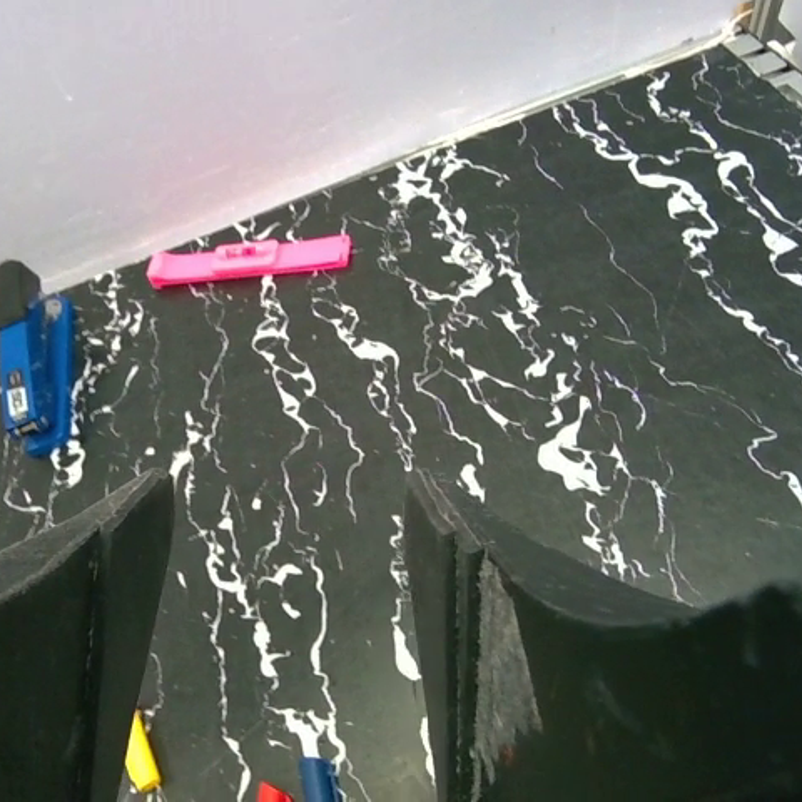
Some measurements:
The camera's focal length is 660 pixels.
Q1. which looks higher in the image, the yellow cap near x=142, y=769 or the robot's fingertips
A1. the robot's fingertips

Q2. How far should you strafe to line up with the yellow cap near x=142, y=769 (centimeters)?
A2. left: 7.8

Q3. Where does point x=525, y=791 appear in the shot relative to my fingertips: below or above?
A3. below

